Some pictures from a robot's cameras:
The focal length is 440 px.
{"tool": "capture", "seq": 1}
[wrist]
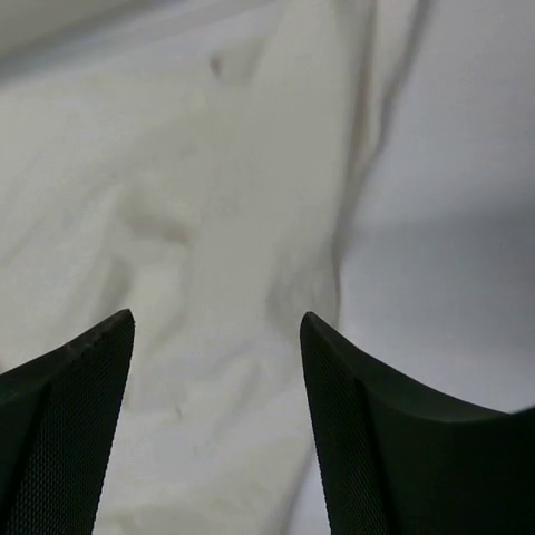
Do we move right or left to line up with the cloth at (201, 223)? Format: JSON {"answer": "left"}
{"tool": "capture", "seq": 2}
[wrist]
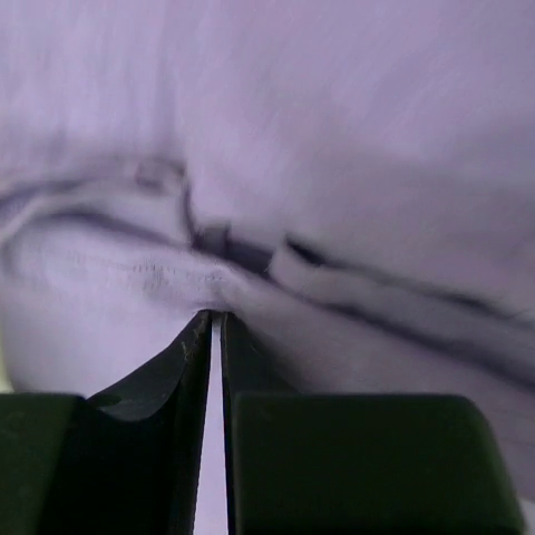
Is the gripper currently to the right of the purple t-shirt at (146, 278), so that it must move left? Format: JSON {"answer": true}
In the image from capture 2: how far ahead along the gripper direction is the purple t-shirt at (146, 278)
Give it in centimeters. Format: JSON {"answer_cm": 1.2}
